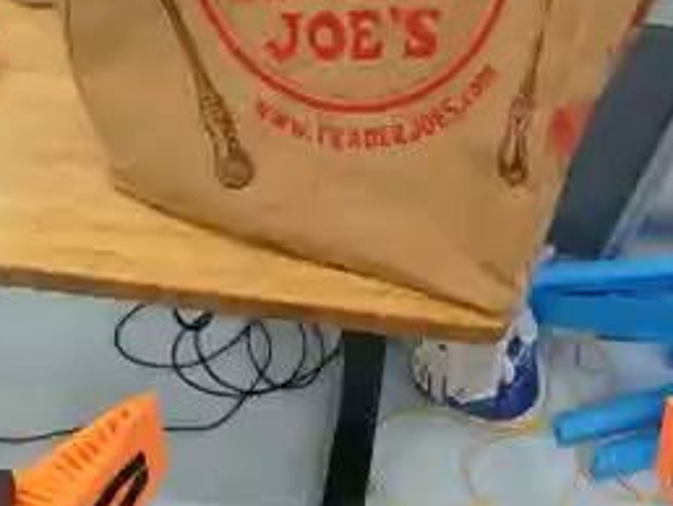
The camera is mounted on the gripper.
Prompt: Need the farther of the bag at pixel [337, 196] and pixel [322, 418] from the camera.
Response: Pixel [322, 418]

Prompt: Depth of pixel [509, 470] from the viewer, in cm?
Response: 101.2 cm

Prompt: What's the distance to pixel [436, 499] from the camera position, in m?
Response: 0.975 m

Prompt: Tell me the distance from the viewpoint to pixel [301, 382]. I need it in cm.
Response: 111.9 cm

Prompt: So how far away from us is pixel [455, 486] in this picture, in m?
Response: 0.991 m

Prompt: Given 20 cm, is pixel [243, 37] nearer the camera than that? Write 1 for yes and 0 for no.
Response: 0

